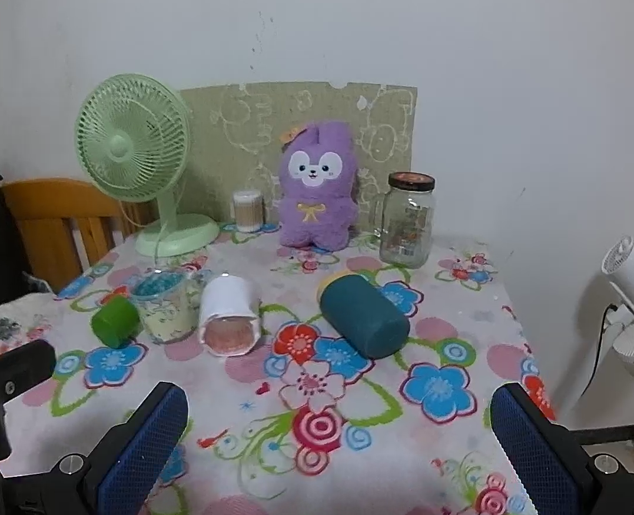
Say the depth of the surface at x=343, y=185. [cm] Answer: 60.3 cm
Is the surface at x=298, y=167 nearer to the camera than the surface at x=412, y=186, or the other way round? Answer: The surface at x=412, y=186
In this picture, how far from the camera is the surface at x=342, y=66? [cm] Answer: 58.8 cm
What distance separates the surface at x=174, y=213 from the camera? [cm] Answer: 66.1 cm
Along the viewing direction, how far away is the surface at x=258, y=281? [cm] Answer: 53.6 cm
I want to know how far the surface at x=279, y=298 is from the camera. [cm] Answer: 49.5 cm
